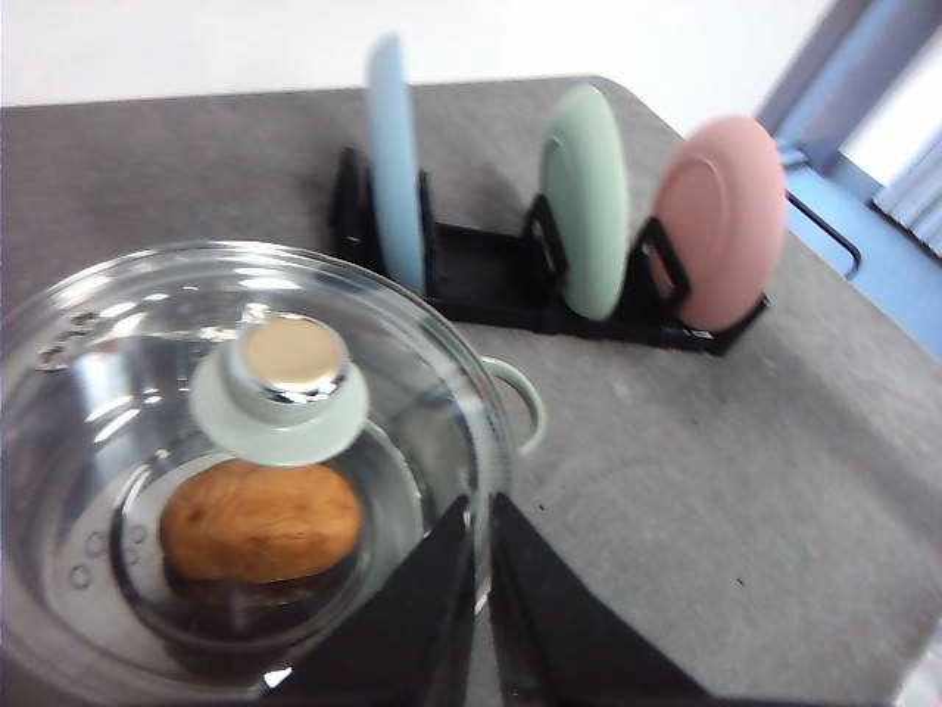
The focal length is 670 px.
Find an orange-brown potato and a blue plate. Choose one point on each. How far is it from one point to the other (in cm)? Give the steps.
Orange-brown potato: at (246, 522), depth ≈ 31.6 cm
Blue plate: at (393, 161), depth ≈ 44.0 cm
Difference in the image plane ≈ 21.2 cm
Depth difference = 44.0 - 31.6 = 12.4 cm
Distance = √(difference in the image plane² + depth difference²) = √(21.2² + 12.4²) = 24.6 cm
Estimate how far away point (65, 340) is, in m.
0.296
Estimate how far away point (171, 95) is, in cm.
66.6
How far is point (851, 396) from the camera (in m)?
0.727
